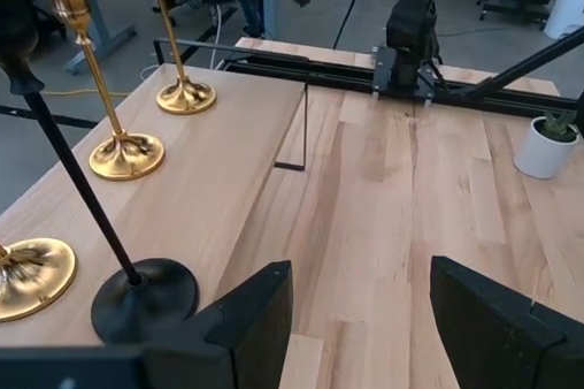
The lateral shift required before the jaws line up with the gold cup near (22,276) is 23.1 cm to the left.
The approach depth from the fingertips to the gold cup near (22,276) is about 13.3 cm.
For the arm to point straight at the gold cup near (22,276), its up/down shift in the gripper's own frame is 7.9 cm down.
